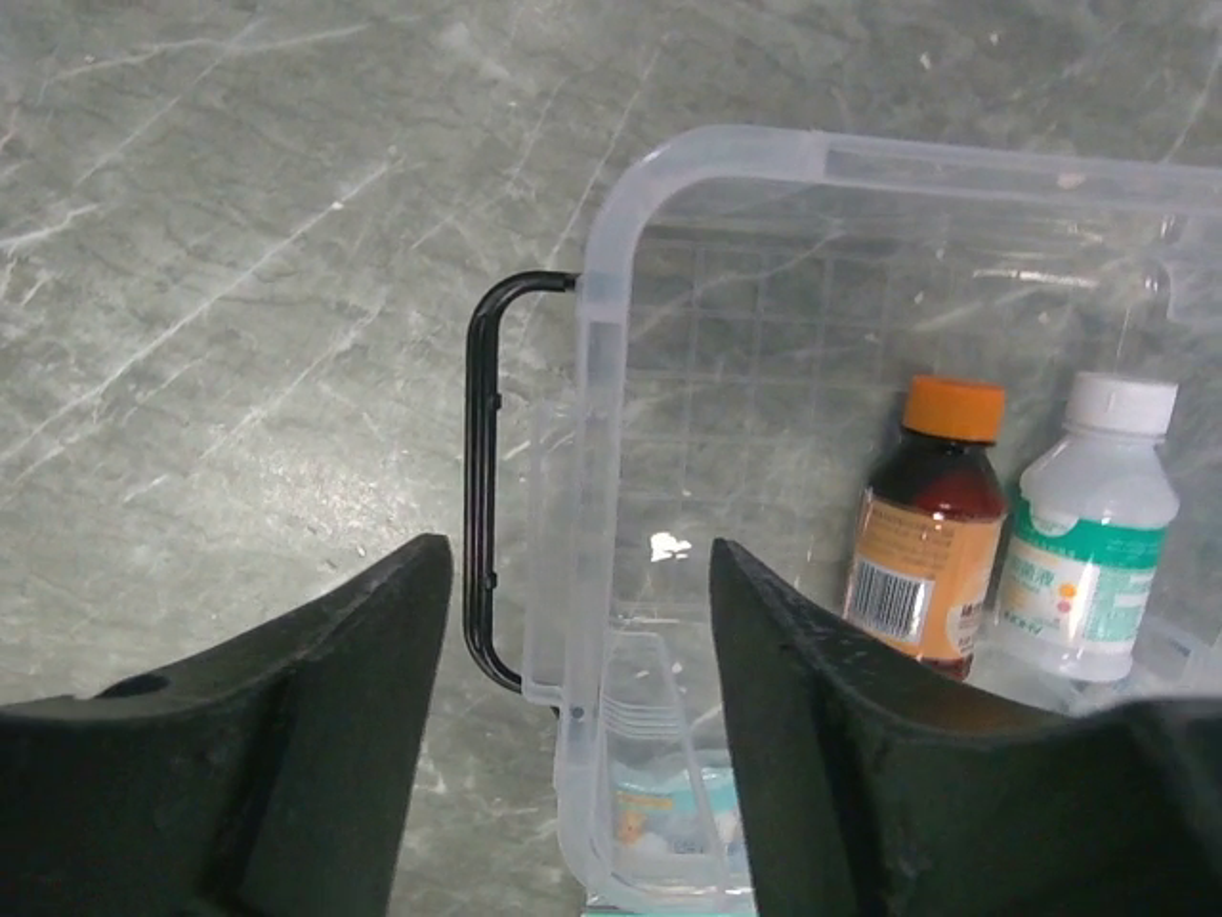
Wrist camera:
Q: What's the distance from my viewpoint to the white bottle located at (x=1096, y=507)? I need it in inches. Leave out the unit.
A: 9.3
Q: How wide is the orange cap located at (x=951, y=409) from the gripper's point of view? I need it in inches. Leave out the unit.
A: 0.7
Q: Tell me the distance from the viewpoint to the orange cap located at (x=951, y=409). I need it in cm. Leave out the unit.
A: 23.2
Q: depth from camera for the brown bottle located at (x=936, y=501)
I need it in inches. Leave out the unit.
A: 9.1
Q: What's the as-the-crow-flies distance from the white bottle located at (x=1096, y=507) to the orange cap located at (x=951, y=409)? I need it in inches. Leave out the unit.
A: 2.3
